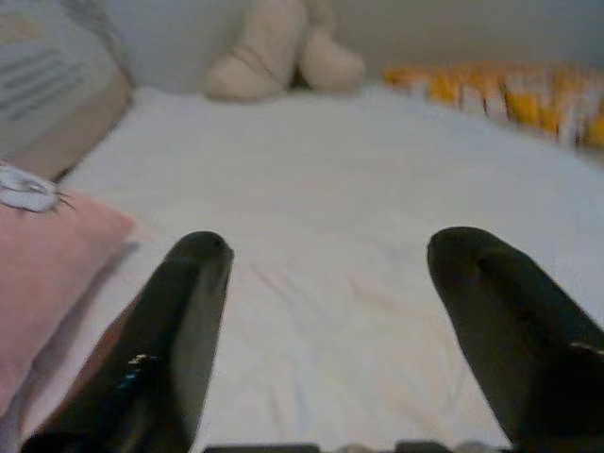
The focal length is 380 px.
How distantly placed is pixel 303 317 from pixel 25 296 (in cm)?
22.0

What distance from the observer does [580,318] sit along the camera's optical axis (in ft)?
0.211

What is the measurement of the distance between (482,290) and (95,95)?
95.5cm

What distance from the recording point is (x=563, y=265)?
435 mm

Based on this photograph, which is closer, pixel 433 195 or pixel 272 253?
pixel 272 253

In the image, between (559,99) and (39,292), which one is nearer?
(39,292)

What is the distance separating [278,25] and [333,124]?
37.0 centimetres

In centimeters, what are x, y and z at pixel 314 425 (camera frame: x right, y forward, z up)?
(1.0, 27.1, -14.1)

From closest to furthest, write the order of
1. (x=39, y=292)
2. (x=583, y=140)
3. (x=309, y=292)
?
(x=39, y=292)
(x=309, y=292)
(x=583, y=140)

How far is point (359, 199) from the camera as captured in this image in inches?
22.44

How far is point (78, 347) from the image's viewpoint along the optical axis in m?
0.326

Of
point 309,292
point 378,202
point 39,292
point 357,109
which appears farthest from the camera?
point 357,109

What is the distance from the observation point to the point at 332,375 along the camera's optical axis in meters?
0.304

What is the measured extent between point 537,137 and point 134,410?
960 mm

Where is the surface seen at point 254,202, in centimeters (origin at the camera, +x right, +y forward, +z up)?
(-6.7, 55.9, 3.1)

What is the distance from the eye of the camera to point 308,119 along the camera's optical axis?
90.4 centimetres

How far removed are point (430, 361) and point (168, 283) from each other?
294 millimetres

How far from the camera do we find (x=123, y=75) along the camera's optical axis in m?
1.048

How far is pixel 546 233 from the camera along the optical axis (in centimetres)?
49.4

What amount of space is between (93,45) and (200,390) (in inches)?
42.04

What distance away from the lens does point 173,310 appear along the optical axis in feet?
0.222

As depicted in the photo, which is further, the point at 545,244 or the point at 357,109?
the point at 357,109

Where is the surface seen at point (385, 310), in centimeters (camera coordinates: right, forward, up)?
(8.1, 36.8, -8.2)
